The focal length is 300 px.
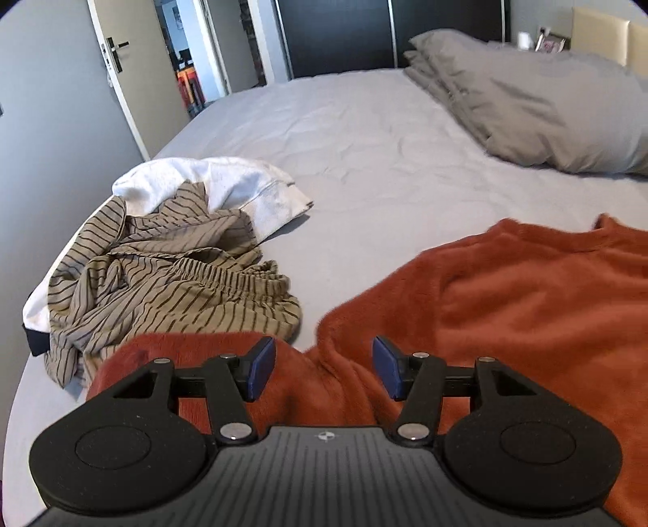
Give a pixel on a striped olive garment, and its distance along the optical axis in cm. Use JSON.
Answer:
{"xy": [170, 288], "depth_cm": 27.0}

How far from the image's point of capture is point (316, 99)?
826 millimetres

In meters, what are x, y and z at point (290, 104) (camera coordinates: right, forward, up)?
(-0.109, 0.824, 0.511)

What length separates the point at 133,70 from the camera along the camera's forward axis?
122.4 centimetres

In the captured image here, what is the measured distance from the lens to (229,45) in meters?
2.444

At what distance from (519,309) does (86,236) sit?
49.1cm

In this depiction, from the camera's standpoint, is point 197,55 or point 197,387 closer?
point 197,387

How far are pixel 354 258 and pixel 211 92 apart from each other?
10.526 ft

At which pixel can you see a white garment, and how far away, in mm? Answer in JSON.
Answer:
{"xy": [227, 183], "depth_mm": 358}

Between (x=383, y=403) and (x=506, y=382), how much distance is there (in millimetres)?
137

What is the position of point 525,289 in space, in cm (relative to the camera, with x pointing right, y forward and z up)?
(20.5, 26.4, -1.8)

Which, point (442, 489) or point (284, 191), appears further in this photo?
point (284, 191)

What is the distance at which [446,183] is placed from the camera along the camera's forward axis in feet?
1.434

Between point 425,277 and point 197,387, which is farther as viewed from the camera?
point 425,277

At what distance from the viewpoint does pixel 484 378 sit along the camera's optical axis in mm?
80

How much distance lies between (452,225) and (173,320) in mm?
341

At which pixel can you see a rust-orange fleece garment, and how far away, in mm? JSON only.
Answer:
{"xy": [506, 308], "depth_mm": 255}

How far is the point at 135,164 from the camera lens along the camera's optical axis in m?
1.419

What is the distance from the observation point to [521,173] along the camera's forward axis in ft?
1.448

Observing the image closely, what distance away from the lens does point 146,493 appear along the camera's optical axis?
0.036 metres
